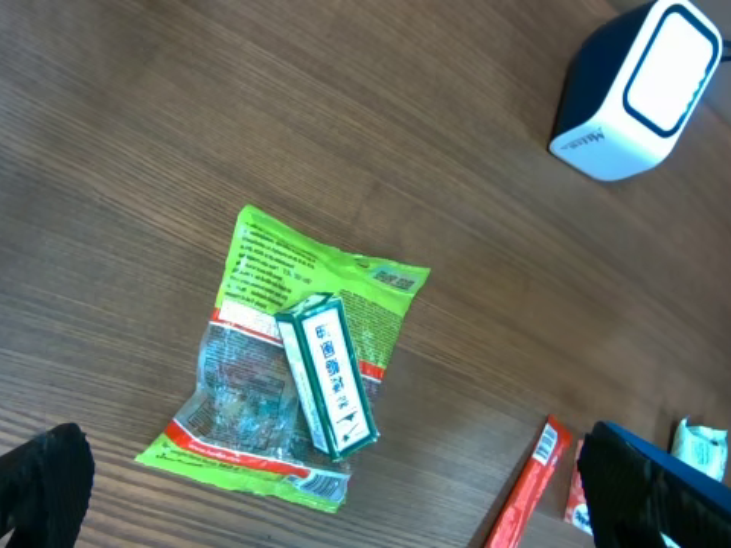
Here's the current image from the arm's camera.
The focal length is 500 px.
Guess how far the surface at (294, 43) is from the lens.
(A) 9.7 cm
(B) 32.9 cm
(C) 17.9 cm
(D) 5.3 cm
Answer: B
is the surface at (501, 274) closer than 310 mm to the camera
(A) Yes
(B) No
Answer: B
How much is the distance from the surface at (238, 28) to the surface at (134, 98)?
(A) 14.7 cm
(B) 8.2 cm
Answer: B
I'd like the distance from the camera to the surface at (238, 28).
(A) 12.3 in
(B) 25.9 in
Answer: A
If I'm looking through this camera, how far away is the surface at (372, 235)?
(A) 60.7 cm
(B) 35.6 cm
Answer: B
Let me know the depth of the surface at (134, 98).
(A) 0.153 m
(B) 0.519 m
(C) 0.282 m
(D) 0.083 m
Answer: C
